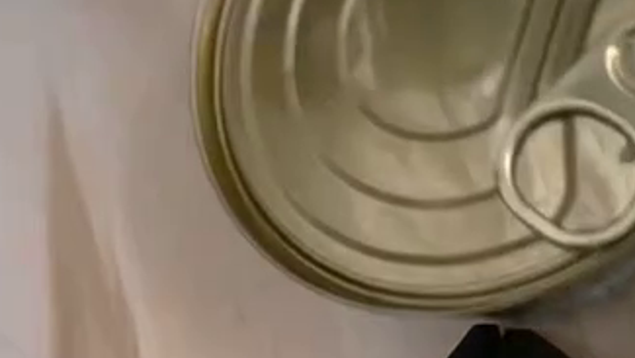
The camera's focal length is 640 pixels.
How distant is pixel [389, 175] from pixel [618, 22], in inches? Answer in JSON.
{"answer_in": 1.6}
how far away is pixel [305, 49] from pixel [47, 343]
In inches, please. Answer in JSON.
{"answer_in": 4.1}
Determine the distance from pixel [458, 302] to pixel [20, 155]. In inches, please. Answer in JSON.
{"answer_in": 5.4}
Is pixel [626, 304] less than 6 in away from where the picture was taken? Answer in JSON.
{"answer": true}
How far off is pixel [47, 343] from whoever took this picture, in inches? Answer in JSON.
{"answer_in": 6.5}
